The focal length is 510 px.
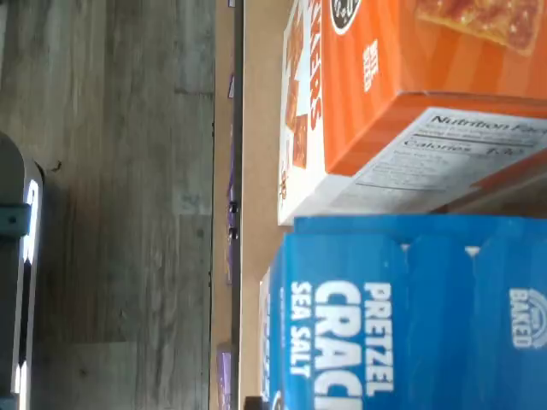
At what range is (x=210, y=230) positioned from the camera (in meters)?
1.051

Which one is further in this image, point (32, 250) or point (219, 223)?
point (219, 223)

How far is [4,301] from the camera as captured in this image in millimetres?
664

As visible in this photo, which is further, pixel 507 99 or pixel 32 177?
pixel 32 177

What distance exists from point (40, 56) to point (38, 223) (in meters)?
0.494

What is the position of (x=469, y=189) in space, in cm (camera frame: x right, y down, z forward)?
(8.0, -1.1, 22.0)

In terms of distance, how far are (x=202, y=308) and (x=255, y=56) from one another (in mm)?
736

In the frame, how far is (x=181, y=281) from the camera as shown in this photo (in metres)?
1.023

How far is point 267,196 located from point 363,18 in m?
0.186

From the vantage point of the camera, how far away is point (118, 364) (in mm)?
975

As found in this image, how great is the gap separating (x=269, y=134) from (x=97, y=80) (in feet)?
2.773

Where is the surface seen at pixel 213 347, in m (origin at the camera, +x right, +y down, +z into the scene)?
(-0.123, 0.243, 0.943)

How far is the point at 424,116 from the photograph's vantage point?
0.148 m

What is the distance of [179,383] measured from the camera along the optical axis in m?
0.984

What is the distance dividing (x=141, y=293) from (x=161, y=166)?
259 millimetres

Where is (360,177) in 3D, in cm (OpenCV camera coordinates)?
(3.2, -1.5, 21.0)

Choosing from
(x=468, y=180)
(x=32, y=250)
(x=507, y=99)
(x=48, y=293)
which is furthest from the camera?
(x=48, y=293)

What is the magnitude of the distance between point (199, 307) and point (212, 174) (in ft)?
0.900

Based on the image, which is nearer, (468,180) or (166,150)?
(468,180)

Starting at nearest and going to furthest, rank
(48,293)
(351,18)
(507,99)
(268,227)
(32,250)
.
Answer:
(507,99) < (351,18) < (268,227) < (32,250) < (48,293)

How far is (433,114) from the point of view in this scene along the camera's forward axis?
0.146m

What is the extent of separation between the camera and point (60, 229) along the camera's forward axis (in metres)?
1.005

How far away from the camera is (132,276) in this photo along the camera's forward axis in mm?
1010
